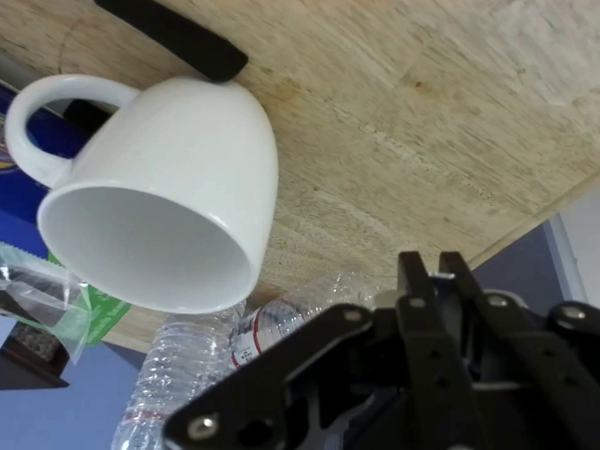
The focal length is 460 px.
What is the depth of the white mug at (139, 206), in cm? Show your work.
Physical size ≈ 10.6 cm
Opposite edges: (137, 304), (143, 91)
Size in pixels = √((143 − 137)² + (304 − 91)²) = 213 px
Distance = focal length × physical size / size in pixels = 460 × 10.6 / 213 = 22.9 cm
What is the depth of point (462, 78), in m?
0.249
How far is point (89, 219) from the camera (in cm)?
22.2
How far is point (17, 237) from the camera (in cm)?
25.7
